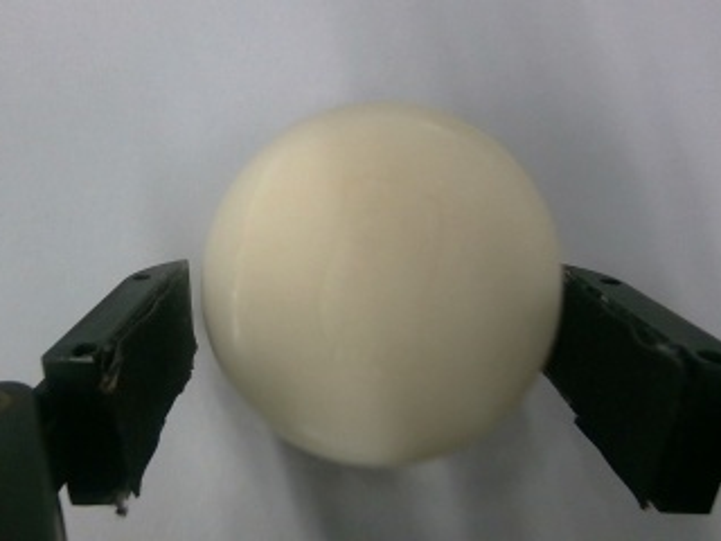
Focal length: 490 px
* **farther of the surface at column 316, row 393 and the surface at column 636, row 267:** The surface at column 636, row 267
* **farther of the surface at column 75, row 429 and the soap at column 381, row 280:** The soap at column 381, row 280
* **distance from the surface at column 75, row 429 to the soap at column 381, row 280:** 5.0 centimeters
* **the surface at column 426, row 391 camera distance:** 8.3 centimeters
